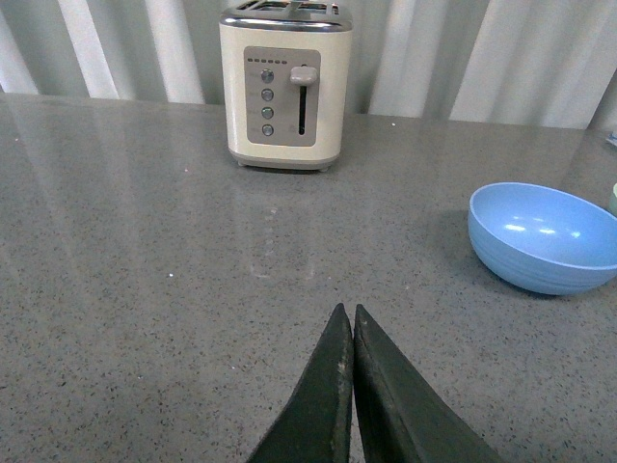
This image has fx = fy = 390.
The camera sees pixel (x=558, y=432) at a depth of 23.2 cm.
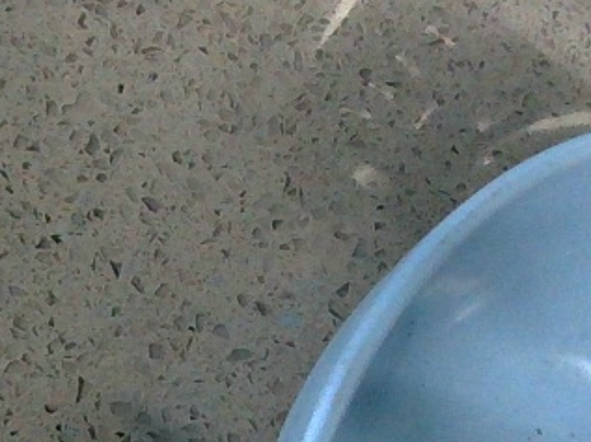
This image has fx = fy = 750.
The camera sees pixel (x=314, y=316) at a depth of 14.1 cm.
